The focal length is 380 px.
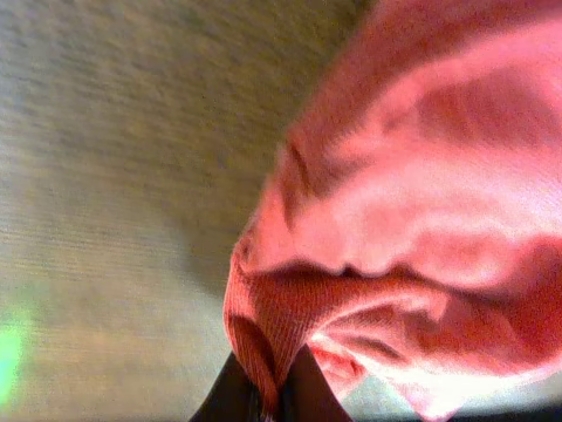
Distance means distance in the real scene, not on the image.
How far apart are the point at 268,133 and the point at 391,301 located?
0.204ft

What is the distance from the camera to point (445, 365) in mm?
131

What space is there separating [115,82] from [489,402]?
314mm

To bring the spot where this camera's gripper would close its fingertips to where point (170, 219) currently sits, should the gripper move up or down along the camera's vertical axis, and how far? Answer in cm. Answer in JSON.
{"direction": "up", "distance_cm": 3.2}

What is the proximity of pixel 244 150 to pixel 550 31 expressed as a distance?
6.0 centimetres

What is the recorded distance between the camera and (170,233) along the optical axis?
89 millimetres

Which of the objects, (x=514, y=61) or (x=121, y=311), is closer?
(x=514, y=61)

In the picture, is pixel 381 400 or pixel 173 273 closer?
pixel 173 273

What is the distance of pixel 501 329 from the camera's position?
0.435ft

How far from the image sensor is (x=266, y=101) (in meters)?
0.070

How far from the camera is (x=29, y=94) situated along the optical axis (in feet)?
0.199

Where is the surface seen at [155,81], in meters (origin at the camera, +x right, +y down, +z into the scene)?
(-0.021, -0.022, 0.064)

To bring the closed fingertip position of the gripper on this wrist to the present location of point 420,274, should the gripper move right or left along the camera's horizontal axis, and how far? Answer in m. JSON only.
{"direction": "right", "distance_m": 0.041}

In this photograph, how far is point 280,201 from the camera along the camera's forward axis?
0.272 feet

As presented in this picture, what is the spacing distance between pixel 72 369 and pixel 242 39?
0.117 meters

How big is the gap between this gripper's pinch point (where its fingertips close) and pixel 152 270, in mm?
36

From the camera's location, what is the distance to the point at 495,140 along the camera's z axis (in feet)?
0.260

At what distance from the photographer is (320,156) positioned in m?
0.075

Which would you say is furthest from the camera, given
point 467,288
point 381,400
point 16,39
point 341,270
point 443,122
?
point 381,400

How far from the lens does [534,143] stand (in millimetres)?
83

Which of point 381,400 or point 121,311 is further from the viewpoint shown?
point 381,400

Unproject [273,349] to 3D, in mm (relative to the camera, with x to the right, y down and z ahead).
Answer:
(-2, 29, 80)

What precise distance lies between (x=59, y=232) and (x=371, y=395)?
18.0cm

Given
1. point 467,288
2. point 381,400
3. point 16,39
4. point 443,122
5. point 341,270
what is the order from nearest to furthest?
point 16,39 → point 443,122 → point 341,270 → point 467,288 → point 381,400

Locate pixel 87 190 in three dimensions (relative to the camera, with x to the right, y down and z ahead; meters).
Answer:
(-0.039, -0.004, 0.076)

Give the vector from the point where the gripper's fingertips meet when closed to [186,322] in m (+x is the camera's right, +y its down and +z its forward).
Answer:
(-0.027, 0.001, 0.021)

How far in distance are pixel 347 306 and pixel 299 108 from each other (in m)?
0.052
